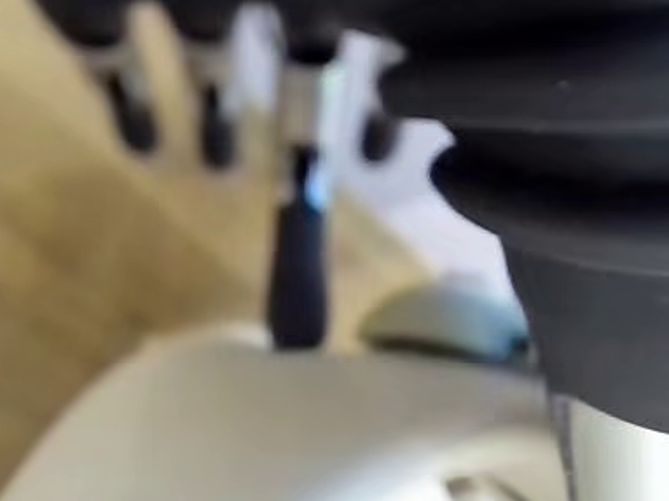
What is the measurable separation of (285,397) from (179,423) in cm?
2.8

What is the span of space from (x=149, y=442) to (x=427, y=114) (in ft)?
0.341

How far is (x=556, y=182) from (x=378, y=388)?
0.069m

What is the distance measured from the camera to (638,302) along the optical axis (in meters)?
0.073

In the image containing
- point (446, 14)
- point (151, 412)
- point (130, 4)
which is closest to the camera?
point (446, 14)

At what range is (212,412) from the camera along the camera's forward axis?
128 millimetres

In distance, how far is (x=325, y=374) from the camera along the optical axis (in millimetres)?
128

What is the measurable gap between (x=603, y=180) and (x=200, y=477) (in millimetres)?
98

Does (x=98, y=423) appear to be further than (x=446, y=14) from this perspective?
Yes

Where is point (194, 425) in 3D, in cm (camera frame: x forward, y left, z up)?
(12.7, 3.3, -4.2)

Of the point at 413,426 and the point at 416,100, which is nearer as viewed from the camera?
the point at 416,100

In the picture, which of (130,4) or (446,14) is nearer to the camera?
(446,14)

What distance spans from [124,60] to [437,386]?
10.0 cm

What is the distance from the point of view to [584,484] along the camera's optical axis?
95 mm

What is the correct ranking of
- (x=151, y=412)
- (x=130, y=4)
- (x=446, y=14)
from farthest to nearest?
(x=151, y=412) → (x=130, y=4) → (x=446, y=14)

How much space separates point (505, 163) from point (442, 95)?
14 millimetres

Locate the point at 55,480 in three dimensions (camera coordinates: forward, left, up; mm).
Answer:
(132, 70, -58)

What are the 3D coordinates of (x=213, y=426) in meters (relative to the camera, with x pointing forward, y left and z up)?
(0.126, 0.028, -0.041)

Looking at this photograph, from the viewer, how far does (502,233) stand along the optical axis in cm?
7.3

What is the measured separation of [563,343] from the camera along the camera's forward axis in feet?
0.272

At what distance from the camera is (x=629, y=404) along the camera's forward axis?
0.082 m

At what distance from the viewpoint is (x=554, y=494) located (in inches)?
5.82

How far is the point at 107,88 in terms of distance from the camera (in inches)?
4.91
